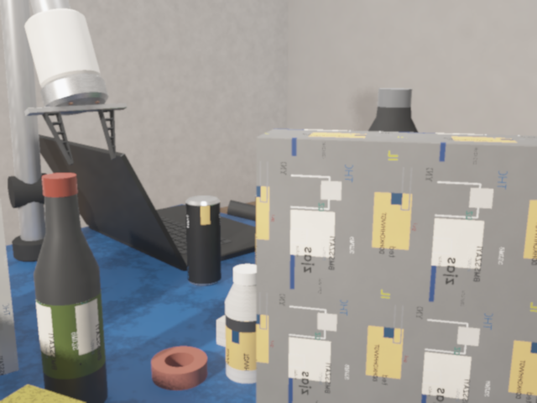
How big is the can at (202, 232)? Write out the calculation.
True size ≈ 13.8 cm
Opposite edges: (202, 195), (204, 285)
Size in the image = √((204 - 202)² + (285 - 195)²) = 90 px
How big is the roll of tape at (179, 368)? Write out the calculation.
True size ≈ 5.7 cm
Opposite edges: (152, 368), (206, 368)
Size in the image = 206 - 152 = 54 px
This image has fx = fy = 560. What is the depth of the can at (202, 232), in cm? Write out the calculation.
Distance = focal length × true size / size in the image = 560 × 13.8 / 90 = 85.9 cm
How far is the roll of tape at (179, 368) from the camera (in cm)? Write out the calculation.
Distance = focal length × true size / size in the image = 560 × 5.7 / 54 = 59.1 cm
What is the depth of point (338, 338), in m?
0.387
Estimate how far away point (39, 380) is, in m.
0.607
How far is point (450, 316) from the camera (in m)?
0.366
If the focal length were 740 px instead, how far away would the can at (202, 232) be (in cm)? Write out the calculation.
Distance = focal length × true size / size in the image = 740 × 13.8 / 90 = 113.5 cm
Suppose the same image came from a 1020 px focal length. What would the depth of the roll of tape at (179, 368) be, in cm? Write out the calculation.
Distance = focal length × true size / size in the image = 1020 × 5.7 / 54 = 107.7 cm
